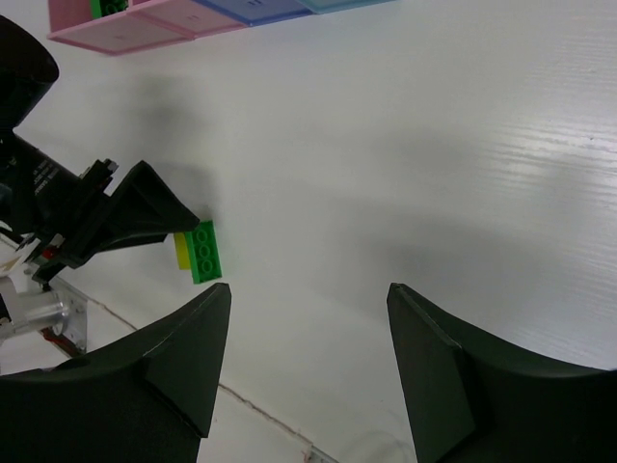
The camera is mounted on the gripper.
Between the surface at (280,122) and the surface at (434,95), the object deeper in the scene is the surface at (280,122).
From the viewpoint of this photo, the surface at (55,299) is 60 cm away.
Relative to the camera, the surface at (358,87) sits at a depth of 30 cm.
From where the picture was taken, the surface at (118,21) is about 34 cm away.
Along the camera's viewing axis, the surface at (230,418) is 42 cm out.
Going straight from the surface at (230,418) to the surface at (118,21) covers 42 cm.
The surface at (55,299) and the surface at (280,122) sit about 50 cm from each other.
